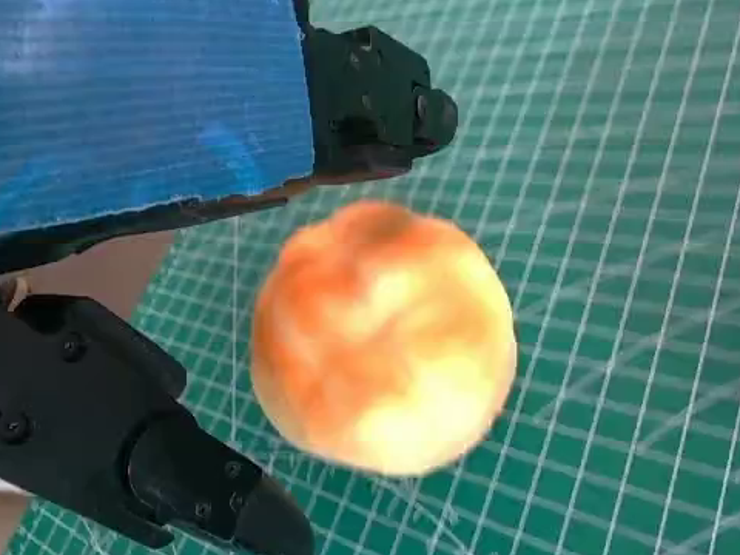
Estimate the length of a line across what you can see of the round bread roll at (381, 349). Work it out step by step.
Physical size ≈ 6.7 cm
Opposite edges: (348, 466), (420, 215)
Apparent size = √((420 - 348)² + (466 - 215)²) = 261 px
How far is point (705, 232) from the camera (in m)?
0.163
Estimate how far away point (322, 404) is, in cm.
14.6
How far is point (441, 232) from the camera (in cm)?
15.5
